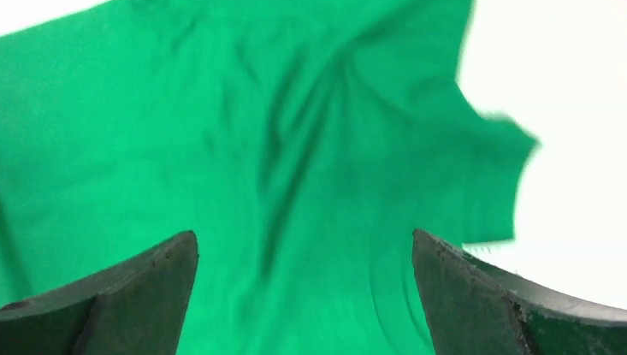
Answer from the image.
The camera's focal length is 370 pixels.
Query: I'd like the distance from the camera to the cloth seen at column 282, row 138. Give it in millimetres.
Result: 226mm.
Query: Need to know the nearer one: the point at column 55, row 48 or the point at column 13, row 310.
Result: The point at column 13, row 310.
Query: Is the camera more than 600mm away from the point at column 176, row 214? Write 1 for yes and 0 for no.
Result: 0
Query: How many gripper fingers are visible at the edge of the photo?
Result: There are two gripper fingers visible.
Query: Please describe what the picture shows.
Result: The picture shows a wrinkled green cloth lying on a white surface, with the dark fingers of a gripper visible at the lower left and lower right.
Query: Compare the depth of the point at column 91, row 100 and the point at column 602, row 121. Which is farther?
Result: The point at column 91, row 100.
